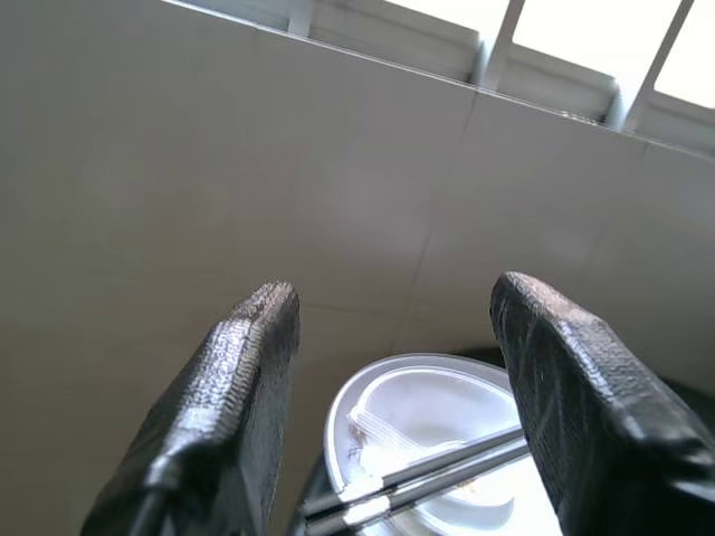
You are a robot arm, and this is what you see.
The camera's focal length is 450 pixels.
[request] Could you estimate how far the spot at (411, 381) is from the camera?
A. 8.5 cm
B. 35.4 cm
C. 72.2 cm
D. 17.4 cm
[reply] B. 35.4 cm
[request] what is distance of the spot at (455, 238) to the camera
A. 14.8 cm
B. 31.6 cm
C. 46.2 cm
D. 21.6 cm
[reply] C. 46.2 cm
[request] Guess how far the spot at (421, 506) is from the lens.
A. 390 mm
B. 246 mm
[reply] B. 246 mm
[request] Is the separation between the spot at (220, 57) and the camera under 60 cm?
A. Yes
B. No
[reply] A. Yes
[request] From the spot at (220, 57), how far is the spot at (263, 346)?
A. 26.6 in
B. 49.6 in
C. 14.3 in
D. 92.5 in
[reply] C. 14.3 in
